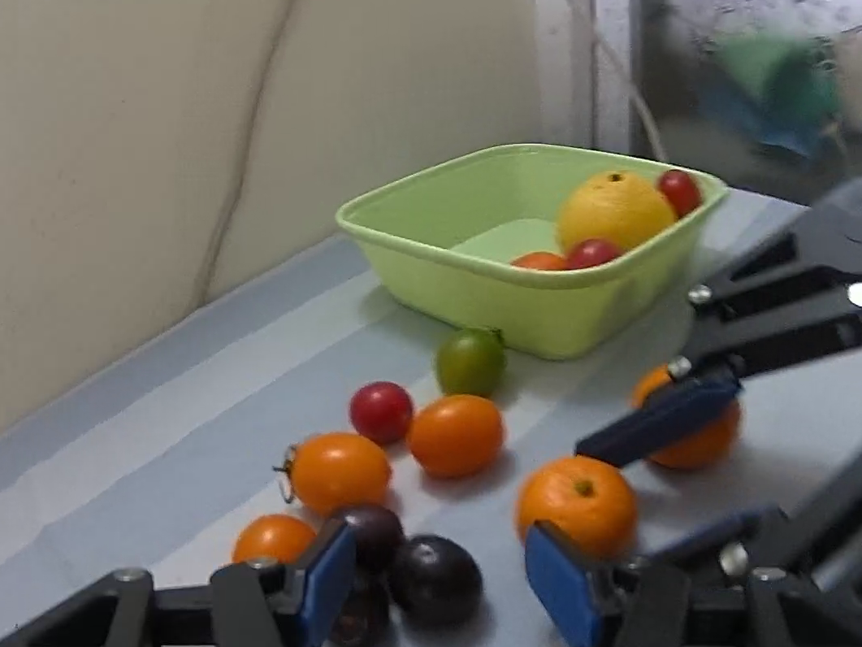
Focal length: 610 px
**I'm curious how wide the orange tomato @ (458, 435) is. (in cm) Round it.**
4 cm

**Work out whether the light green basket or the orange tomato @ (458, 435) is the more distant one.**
the light green basket

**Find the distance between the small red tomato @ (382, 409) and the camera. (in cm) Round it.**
24 cm

